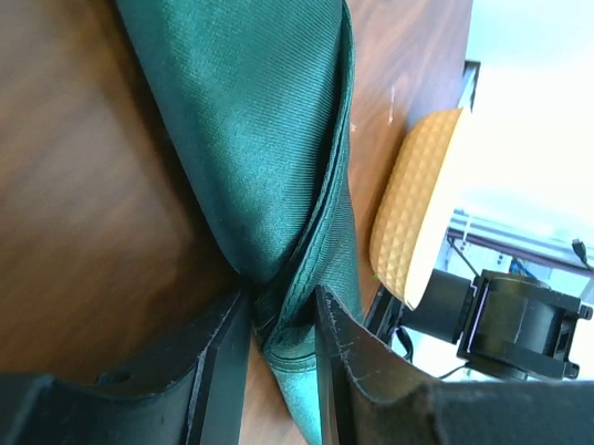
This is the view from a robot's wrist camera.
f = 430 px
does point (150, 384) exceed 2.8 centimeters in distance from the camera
Yep.
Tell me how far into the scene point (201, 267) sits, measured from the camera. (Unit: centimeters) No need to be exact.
Its depth is about 13 centimeters.
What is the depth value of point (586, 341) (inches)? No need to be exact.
It's about 13 inches away.
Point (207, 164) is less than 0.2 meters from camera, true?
Yep.
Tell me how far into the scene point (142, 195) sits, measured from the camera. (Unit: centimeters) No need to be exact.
Estimated at 10 centimeters.
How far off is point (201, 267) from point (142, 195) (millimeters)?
~36 millimeters
